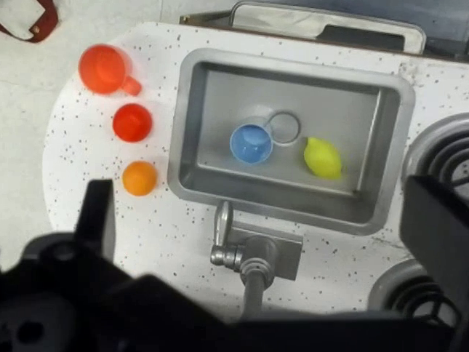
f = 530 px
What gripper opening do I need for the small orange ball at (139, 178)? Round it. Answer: Around 4 cm, I'd say.
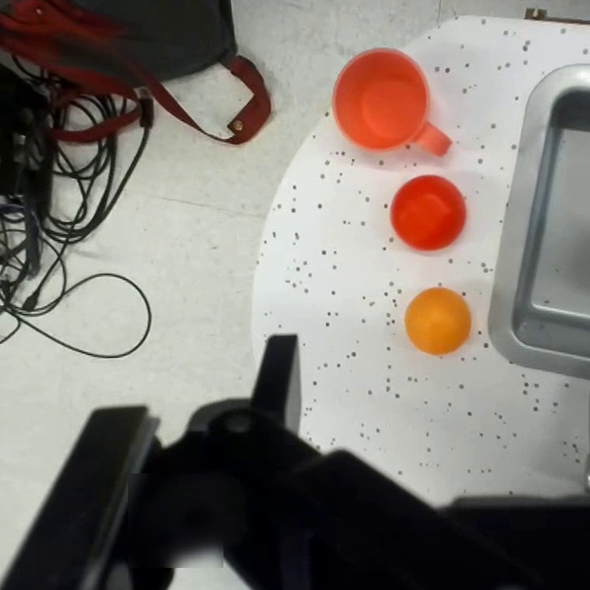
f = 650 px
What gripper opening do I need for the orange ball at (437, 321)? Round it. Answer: Around 4 cm, I'd say.
